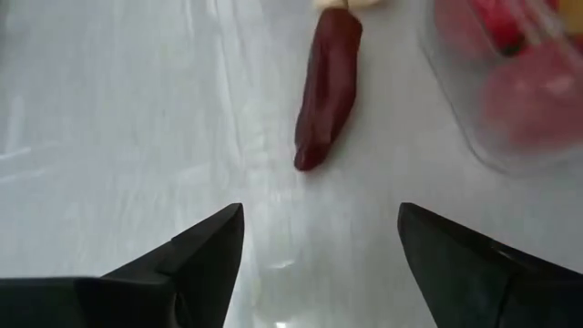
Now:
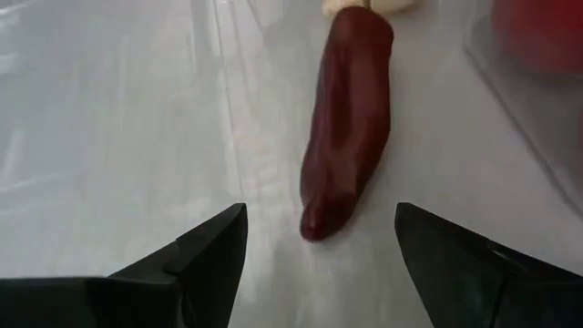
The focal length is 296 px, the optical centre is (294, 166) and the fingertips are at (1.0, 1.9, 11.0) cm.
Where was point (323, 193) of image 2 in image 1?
[309, 142]
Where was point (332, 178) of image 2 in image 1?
[315, 131]
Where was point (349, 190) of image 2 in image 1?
[326, 140]
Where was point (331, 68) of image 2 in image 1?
[316, 52]
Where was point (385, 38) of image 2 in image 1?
[356, 33]
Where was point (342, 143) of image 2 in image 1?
[323, 108]
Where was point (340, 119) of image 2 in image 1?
[321, 91]
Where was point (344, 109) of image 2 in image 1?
[324, 84]
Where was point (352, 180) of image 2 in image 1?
[328, 133]
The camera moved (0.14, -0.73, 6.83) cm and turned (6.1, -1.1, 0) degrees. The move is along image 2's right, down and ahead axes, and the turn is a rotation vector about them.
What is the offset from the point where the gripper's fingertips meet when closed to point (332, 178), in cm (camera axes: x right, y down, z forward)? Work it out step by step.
Same point in image 1: (315, 131)
Lens distortion: small
Corrected for the turn = (315, 131) rotated by (-6.1, 1.1, 0) degrees = (321, 163)
Parallax in y = 163 - 178 = -15 px
Pixels from centre = 163 - 166 = -3 px
Depth = (focal length × move down - pixels from centre × move ahead) / parallax = (296 × (-0.73) - (-3) × 6.83) / (-15) = (-216.08 - (-20.49)) / (-15) = -195.59 / (-15) = 13.0 cm
Right of the camera = (x - centre x) × depth / focal length = (332 - 294) × 13.0 / 296 = 1.7 cm
Down from the camera = (y - centre y) × depth / focal length = (178 - 166) × 13.0 / 296 = 0.5 cm
From the fingertips = (right, down, depth) - fingertips = (1.7, 0.5, 13.0) - (1.0, 1.9, 11.0) = (0.7, -1.4, 2.0) cm
Between the fingers? no
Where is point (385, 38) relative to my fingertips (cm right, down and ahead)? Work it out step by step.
Same point in image 1: (356, 33)
Lens distortion: small
Corrected for the turn = (356, 33) rotated by (-6.1, 1.1, 0) degrees = (359, 69)
Parallax in y = 69 - 38 = 31 px
Pixels from centre = 69 - 166 = -97 px
Depth = (focal length × move down - pixels from centre × move ahead) / parallax = (296 × (-0.73) - (-97) × 6.83) / 31 = (-216.08 - (-662.51)) / 31 = 446.43 / 31 = 14.4 cm
Right of the camera = (x - centre x) × depth / focal length = (385 - 294) × 14.4 / 296 = 4.4 cm
Down from the camera = (y - centre y) × depth / focal length = (38 - 166) × 14.4 / 296 = -6.2 cm
From the fingertips = (right, down, depth) - fingertips = (4.4, -6.2, 14.4) - (1.0, 1.9, 11.0) = (3.4, -8.1, 3.4) cm
Between the fingers? no
